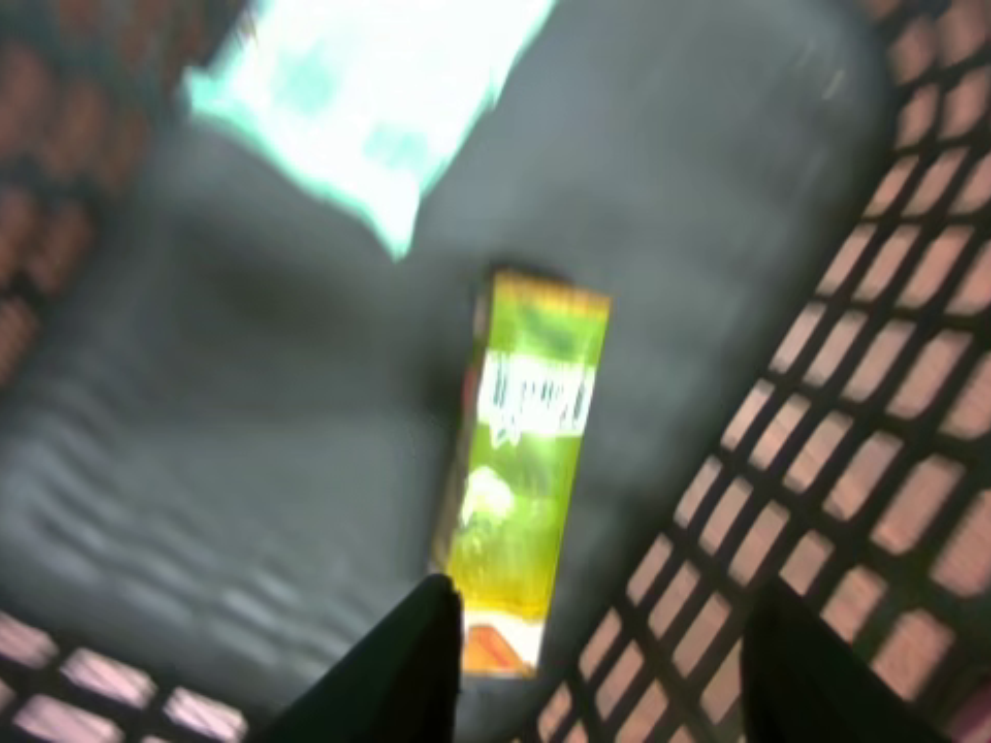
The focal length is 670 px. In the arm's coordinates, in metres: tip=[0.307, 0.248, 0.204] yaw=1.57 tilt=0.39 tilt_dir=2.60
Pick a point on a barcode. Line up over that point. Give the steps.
Barcode: at (535, 391)
Going straight down, the gripper lands at: (508, 431)
Offset right in the image ~ 0.008 m
Offset up in the image ~ 0.013 m
Image right, in the arm's axes = (cos(yaw), sin(yaw)) = (cos(1.57), sin(1.57)) = (0.001, 1.000)
Image up, in the arm's axes = (-sin(yaw), cos(yaw)) = (-1.000, 0.001)
Move = offset right * image right + offset up * image up = 0.008 * (0.001, 1.000) + 0.013 * (-1.000, 0.001) = (-0.013, 0.008) m
Target = tip + move = (0.307, 0.248) + (-0.013, 0.008) = (0.294, 0.256) m
Distance to move = sqrt((-0.013)**2 + 0.008**2) = 0.015 m
Lined up before the move (within 0.02 m)? 0.015 < 0.02, so yes
